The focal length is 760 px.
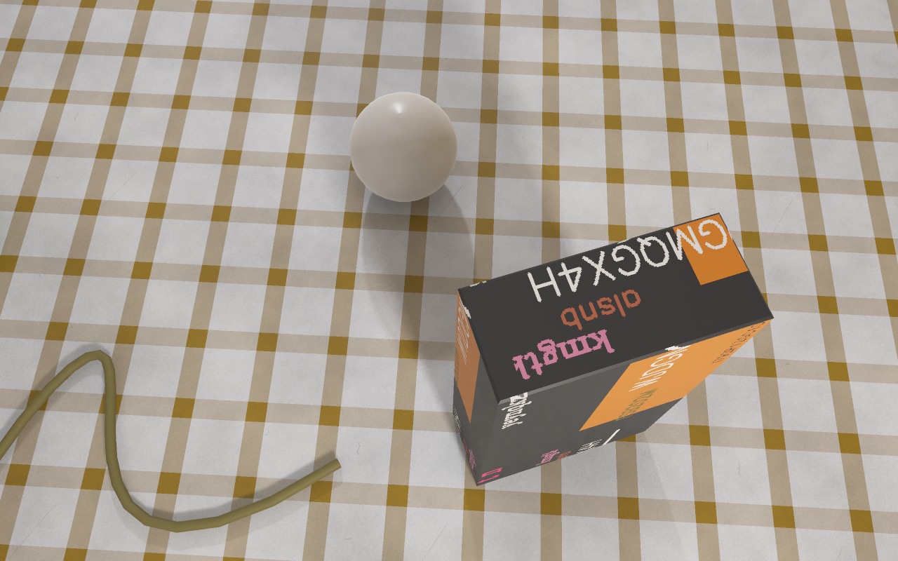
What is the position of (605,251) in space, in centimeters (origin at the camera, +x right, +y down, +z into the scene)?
(4.8, -0.9, 23.0)

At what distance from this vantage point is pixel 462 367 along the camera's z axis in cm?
27.2

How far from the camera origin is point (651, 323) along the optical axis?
0.221 metres

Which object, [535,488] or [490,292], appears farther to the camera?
[535,488]

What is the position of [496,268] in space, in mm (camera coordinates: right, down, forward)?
(25, -7, 402)

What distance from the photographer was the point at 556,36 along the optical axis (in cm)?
46.4

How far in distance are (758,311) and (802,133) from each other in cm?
25.9

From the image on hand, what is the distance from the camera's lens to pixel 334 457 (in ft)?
1.188

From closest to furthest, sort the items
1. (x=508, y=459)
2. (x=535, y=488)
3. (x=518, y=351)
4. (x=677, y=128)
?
(x=518, y=351)
(x=508, y=459)
(x=535, y=488)
(x=677, y=128)

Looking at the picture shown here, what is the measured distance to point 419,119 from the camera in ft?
1.223

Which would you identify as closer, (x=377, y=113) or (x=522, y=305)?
(x=522, y=305)

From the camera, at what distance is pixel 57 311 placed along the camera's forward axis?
1.283 ft

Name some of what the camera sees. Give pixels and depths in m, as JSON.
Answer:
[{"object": "box", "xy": [596, 343], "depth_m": 0.218}]

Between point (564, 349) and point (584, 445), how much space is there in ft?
0.466

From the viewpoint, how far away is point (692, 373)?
26.4 cm

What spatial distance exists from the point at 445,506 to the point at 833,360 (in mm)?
208

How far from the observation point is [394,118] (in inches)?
14.62

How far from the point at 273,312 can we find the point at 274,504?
3.82 inches
